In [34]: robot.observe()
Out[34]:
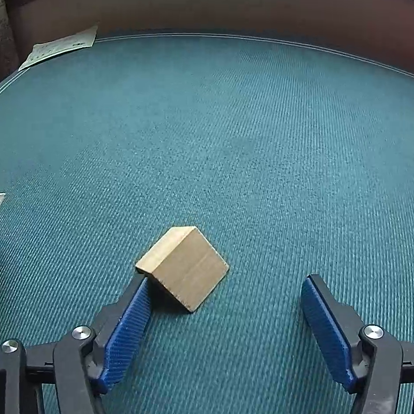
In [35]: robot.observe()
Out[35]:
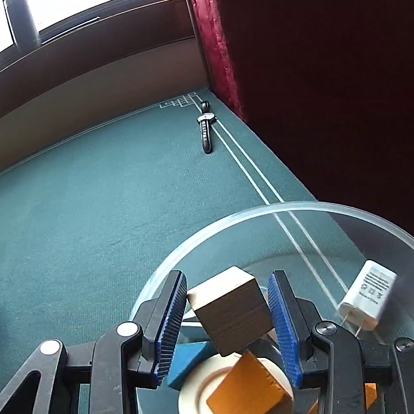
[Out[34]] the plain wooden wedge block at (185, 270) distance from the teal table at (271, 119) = 142mm.
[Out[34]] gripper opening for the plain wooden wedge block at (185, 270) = 34mm.
